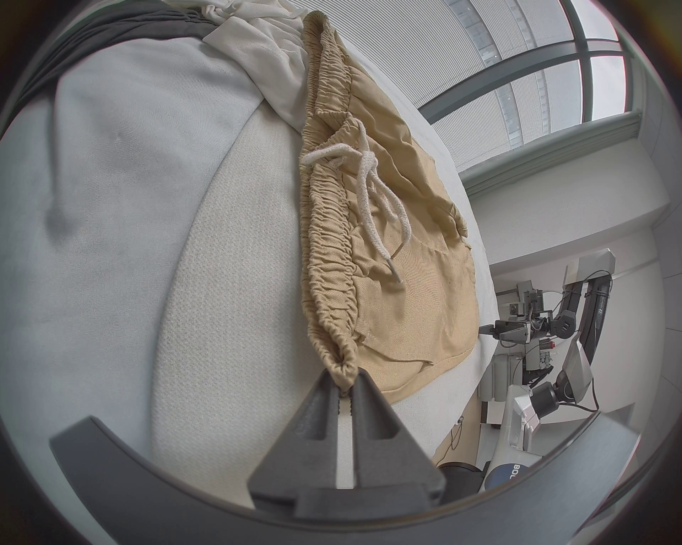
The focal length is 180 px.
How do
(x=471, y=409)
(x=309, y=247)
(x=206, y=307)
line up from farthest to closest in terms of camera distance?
(x=471, y=409)
(x=309, y=247)
(x=206, y=307)

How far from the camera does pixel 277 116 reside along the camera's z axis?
119mm

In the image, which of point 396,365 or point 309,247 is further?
point 396,365

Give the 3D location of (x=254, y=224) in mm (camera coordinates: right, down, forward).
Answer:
(-48, -27, 95)

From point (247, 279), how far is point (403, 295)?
121 millimetres

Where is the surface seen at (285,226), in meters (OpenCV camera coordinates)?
(-0.034, -0.028, 0.107)

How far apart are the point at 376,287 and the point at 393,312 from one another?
3.1 centimetres

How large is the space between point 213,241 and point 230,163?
5.2cm

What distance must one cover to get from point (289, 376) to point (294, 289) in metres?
0.05

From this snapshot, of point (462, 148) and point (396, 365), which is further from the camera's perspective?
point (462, 148)

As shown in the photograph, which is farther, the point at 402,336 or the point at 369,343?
the point at 402,336

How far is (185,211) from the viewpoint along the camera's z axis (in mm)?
68

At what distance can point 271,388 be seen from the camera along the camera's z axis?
79mm

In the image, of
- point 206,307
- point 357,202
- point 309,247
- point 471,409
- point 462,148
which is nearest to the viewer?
point 206,307

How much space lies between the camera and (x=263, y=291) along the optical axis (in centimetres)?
9.0

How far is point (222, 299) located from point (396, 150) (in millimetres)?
178

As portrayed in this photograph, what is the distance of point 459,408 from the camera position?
0.23 m

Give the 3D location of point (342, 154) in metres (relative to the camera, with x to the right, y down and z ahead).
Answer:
(0.001, -0.079, 0.111)

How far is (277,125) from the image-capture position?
0.391ft

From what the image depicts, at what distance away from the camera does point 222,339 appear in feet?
0.24

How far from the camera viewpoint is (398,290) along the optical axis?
14.4cm

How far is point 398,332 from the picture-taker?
13.6 cm

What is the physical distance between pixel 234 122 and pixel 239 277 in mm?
103
